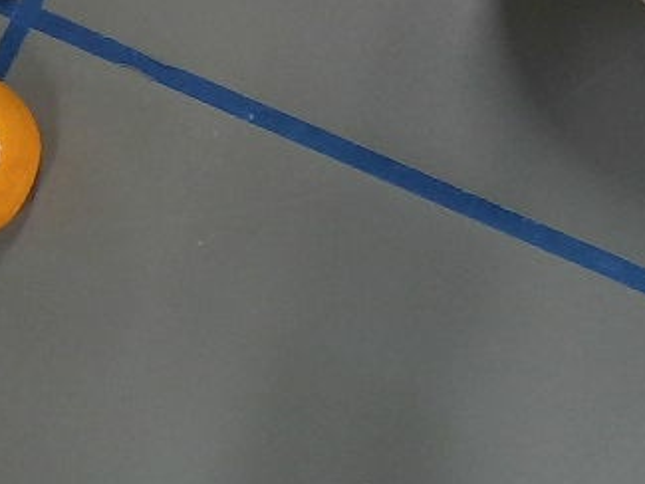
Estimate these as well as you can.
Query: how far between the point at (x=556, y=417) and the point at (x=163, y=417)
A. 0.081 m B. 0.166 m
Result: B.
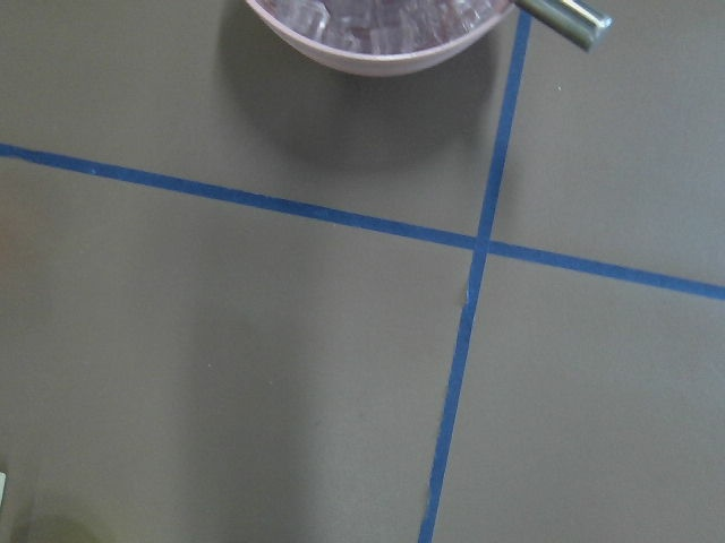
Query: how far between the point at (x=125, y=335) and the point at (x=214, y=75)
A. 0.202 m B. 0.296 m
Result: A.
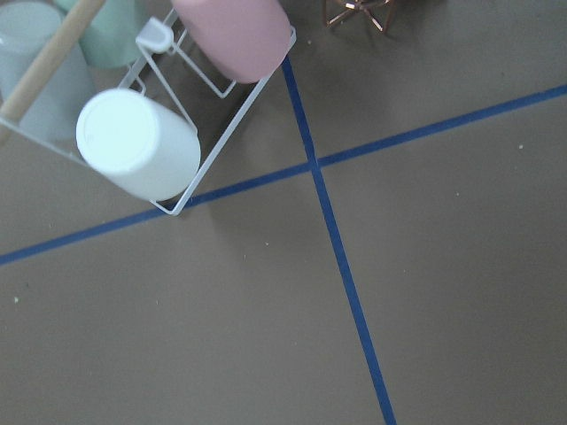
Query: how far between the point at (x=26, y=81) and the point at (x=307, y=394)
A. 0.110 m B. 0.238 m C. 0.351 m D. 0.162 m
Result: C.
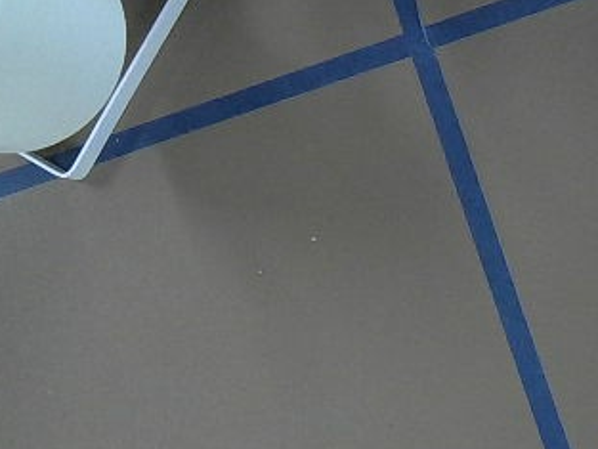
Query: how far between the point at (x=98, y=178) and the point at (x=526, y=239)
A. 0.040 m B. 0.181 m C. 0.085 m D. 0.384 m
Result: B.
